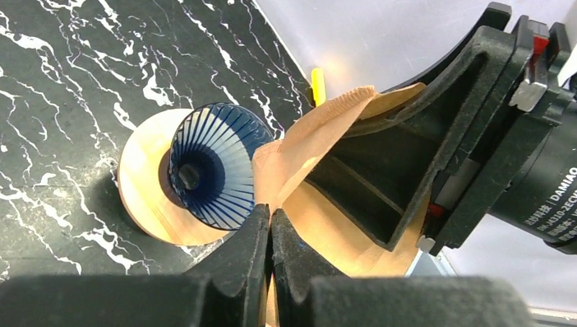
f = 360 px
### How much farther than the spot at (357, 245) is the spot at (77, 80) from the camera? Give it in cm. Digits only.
21.8

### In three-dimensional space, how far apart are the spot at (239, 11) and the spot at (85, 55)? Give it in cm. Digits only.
24.4

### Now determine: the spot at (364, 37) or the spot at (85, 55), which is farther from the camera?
spot at (364, 37)

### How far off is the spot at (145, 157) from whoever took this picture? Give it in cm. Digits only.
28.4

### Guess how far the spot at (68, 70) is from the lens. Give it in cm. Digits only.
39.4

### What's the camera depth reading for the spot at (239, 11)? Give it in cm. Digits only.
55.4

